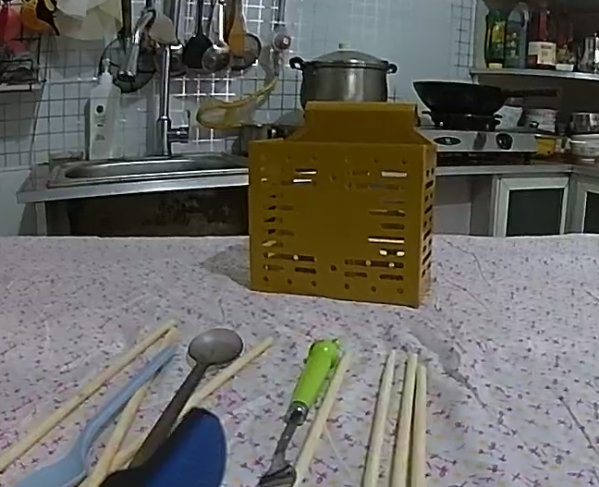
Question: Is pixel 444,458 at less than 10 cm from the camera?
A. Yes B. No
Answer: B

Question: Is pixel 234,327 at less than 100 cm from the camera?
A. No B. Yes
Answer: B

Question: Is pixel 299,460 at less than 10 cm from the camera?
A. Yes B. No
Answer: B

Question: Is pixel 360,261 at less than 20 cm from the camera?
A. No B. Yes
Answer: A

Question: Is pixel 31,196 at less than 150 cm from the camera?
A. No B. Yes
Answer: B

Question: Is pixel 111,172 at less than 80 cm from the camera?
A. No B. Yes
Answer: A

